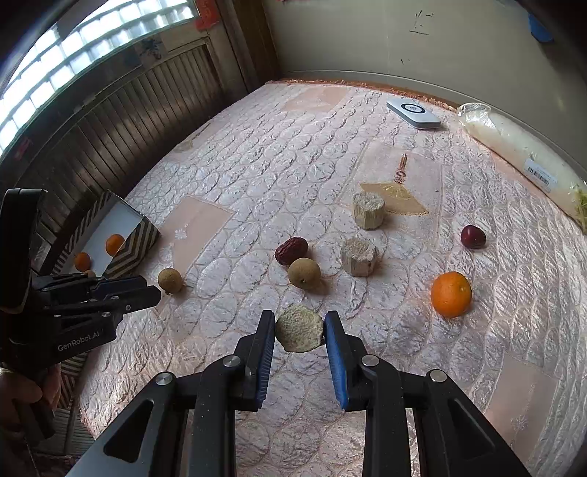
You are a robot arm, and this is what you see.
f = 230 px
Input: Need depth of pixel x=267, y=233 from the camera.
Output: 214 millimeters
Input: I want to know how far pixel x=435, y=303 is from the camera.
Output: 141 millimeters
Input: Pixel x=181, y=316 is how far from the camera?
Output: 187 millimeters
